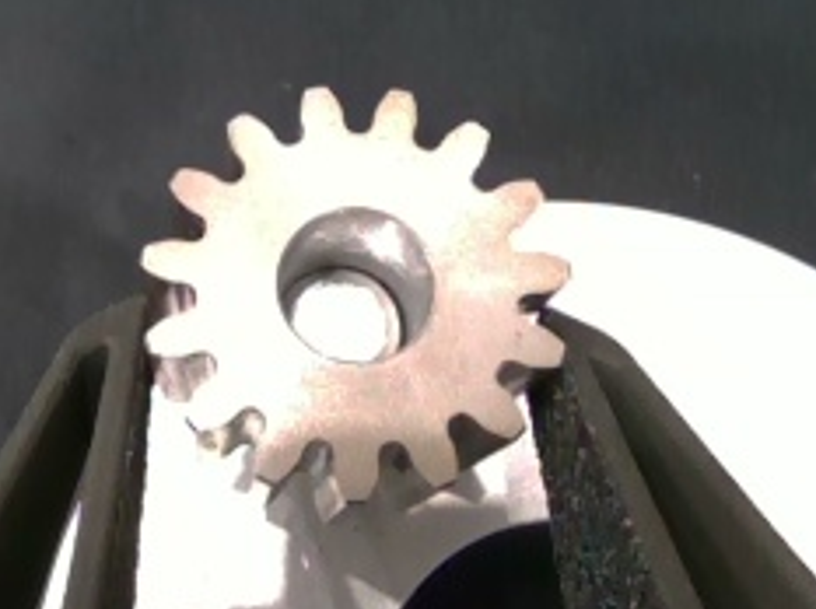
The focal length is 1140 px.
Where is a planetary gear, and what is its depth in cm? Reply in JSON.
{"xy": [358, 236], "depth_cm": 11.2}
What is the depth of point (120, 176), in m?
0.17
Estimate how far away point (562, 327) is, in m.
0.11
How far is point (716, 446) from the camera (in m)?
0.15
